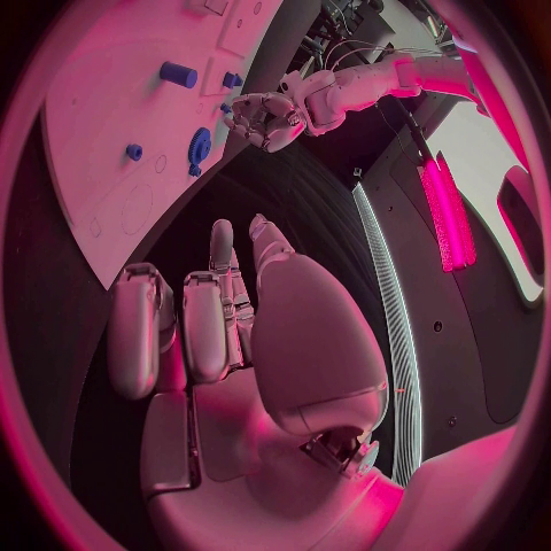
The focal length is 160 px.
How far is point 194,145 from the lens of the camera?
0.22 m

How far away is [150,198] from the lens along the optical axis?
0.19 meters

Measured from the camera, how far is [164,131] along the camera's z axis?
150mm

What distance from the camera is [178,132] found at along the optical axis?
179 millimetres

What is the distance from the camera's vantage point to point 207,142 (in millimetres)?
245

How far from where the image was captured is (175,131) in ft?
0.56

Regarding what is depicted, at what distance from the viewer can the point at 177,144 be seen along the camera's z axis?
0.626 ft

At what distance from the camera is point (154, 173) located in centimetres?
17.3

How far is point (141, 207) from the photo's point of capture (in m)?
0.18
